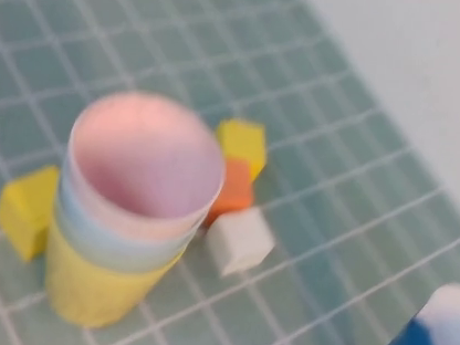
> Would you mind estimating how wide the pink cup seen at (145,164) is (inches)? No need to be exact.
Around 3 inches.
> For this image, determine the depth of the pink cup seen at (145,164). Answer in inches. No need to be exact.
Around 15 inches.
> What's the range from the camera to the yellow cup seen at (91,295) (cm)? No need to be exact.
Around 38 centimeters.
